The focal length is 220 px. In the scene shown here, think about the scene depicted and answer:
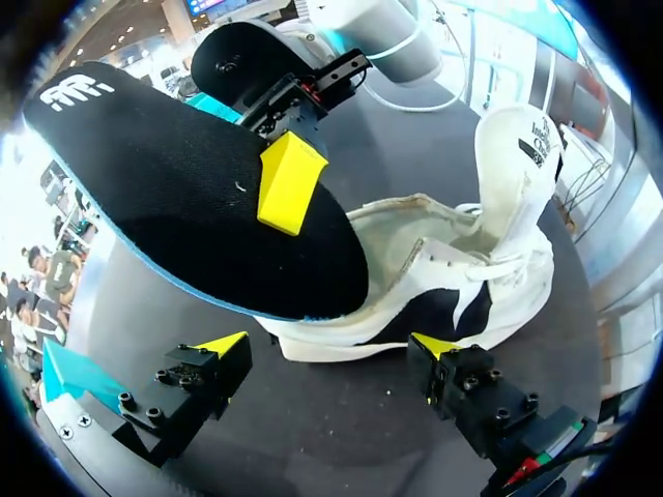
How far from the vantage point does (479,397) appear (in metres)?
0.05

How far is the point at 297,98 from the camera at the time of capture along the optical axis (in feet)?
0.34

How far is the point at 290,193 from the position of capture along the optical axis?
3.42 inches

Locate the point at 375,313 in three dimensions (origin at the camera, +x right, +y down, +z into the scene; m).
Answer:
(0.023, 0.030, 0.107)

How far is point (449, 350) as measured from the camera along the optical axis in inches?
2.93

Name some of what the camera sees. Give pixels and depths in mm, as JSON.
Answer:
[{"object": "shoe", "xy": [466, 295], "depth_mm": 110}, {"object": "insole", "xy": [177, 198], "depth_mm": 56}]

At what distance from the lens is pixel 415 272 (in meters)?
0.10

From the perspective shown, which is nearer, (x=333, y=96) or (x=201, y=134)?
(x=201, y=134)

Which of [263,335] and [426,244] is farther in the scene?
[263,335]

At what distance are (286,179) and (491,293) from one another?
14.0cm

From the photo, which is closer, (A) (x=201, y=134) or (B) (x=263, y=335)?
(A) (x=201, y=134)

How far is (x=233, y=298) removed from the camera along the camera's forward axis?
6.1 centimetres

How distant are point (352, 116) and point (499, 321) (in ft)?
1.50

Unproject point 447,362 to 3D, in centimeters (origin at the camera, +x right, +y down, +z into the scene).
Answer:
(4.3, 4.0, 6.5)

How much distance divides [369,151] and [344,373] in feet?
1.04

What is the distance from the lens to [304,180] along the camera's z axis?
90 millimetres

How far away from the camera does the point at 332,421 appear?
152 mm

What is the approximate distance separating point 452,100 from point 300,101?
56.4cm
